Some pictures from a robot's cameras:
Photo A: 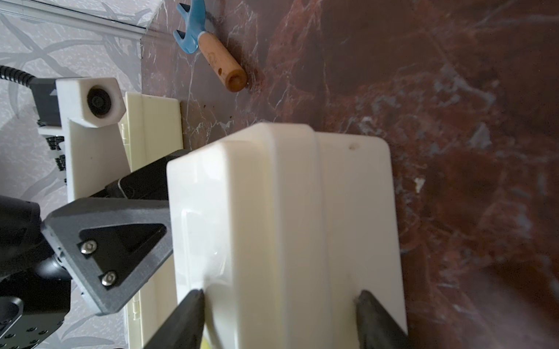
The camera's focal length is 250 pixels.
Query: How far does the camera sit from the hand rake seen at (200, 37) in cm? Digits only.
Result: 25.3
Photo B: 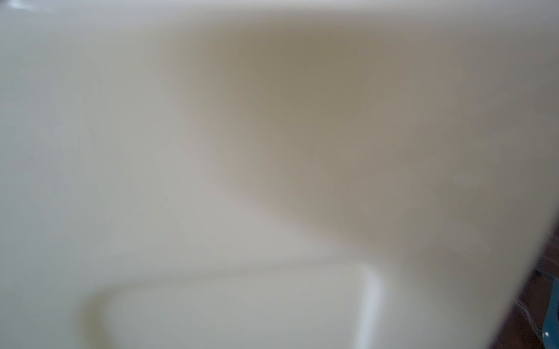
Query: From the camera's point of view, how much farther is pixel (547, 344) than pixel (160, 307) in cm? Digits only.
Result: 19.8
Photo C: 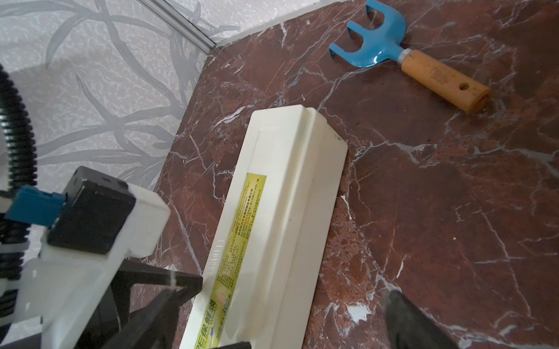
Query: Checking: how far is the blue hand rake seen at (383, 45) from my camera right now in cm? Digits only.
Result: 26.7
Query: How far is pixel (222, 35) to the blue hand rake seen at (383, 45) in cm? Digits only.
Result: 50.3
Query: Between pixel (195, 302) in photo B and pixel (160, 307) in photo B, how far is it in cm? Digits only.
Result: 0.9
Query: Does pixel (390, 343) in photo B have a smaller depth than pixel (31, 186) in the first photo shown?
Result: yes
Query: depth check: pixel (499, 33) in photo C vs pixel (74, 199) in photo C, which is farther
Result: pixel (499, 33) in photo C
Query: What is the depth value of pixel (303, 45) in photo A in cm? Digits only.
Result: 16.7
